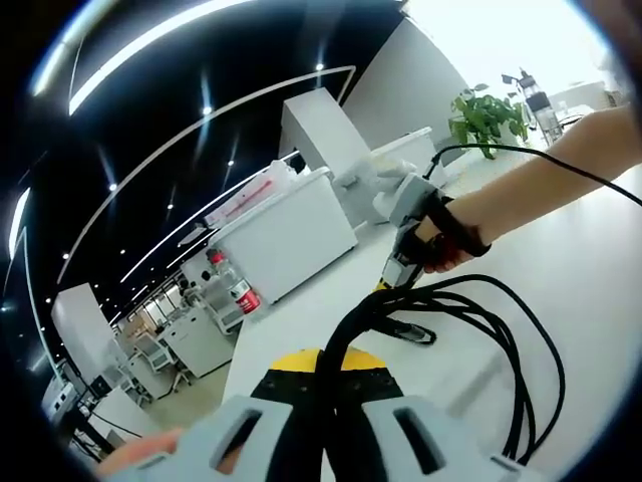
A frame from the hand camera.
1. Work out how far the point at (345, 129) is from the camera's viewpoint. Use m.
2.73 metres.
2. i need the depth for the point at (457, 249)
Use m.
0.20 metres.
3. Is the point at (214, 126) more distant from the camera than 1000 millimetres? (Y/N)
Y.
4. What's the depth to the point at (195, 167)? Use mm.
2968 millimetres.
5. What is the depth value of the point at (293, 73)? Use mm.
2222 millimetres.
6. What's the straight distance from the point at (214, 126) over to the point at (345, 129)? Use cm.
195 centimetres.
